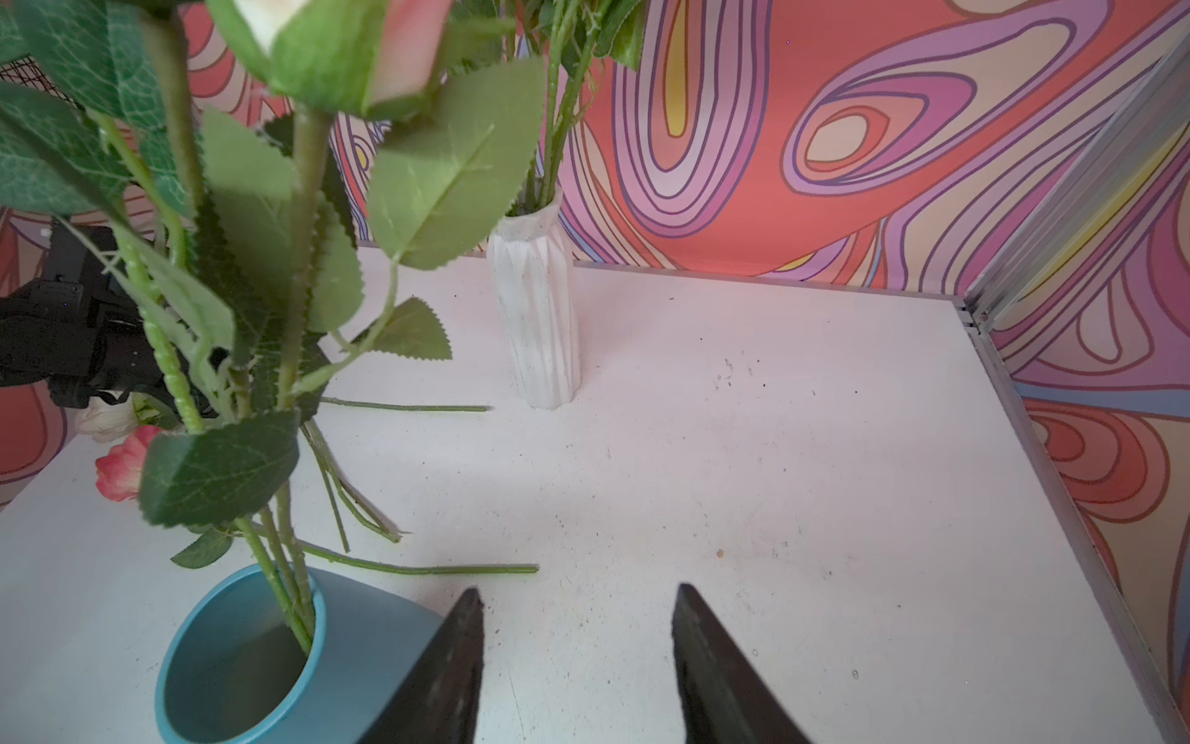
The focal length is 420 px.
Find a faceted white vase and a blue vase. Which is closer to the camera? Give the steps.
Faceted white vase: pixel (530, 261), depth ≈ 36.8 cm
Blue vase: pixel (208, 708), depth ≈ 19.4 cm
Comparison: 19.4 < 36.8
Closer to the camera: blue vase
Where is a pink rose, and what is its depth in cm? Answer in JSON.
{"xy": [118, 469], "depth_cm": 42.6}
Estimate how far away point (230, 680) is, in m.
0.21
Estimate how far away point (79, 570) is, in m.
0.43
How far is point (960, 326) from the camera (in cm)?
55.3
